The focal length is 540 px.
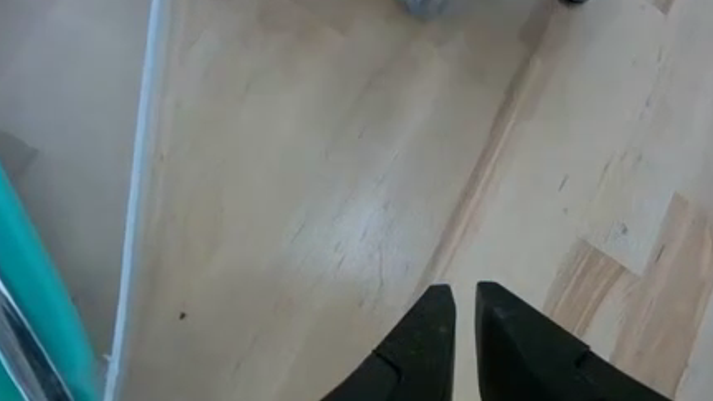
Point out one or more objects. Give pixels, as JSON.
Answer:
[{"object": "clear container", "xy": [139, 157]}]

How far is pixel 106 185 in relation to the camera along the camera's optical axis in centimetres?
19.3

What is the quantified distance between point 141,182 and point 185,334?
0.182 ft

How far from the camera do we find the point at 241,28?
8.25 inches

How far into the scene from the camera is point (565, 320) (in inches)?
9.07

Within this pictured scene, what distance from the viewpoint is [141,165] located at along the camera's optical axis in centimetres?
19.7

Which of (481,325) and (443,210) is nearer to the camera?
(481,325)

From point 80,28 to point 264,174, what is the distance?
79 millimetres

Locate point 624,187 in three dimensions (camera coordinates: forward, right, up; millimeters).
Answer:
(244, 129, 6)

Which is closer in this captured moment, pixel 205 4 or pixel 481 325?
pixel 481 325

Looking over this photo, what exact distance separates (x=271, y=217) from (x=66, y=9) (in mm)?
99

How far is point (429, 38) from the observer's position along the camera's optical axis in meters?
0.228

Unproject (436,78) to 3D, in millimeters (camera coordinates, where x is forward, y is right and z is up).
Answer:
(226, 34, 52)

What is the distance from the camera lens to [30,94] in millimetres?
191

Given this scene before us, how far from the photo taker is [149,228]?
0.195 m

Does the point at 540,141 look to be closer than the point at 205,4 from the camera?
No

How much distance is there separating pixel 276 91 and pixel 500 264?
117mm

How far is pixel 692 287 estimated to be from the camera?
0.816 feet
